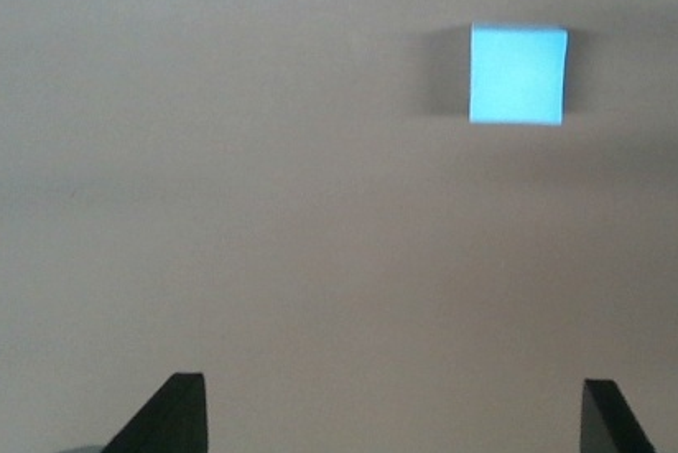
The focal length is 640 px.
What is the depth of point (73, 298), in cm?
53.9
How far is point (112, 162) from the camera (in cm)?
50.2
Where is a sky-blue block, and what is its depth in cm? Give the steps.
Position in the image: (515, 60)
Edge pixels: (472, 73), (564, 75)
Size in the image = √((564 - 472)² + (75 - 73)²) = 92 px
Actual size ≈ 5.9 cm
Distance from the camera = focal length × actual size / size in the image = 640 × 5.9 / 92 = 41.0 cm
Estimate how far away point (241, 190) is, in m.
0.504
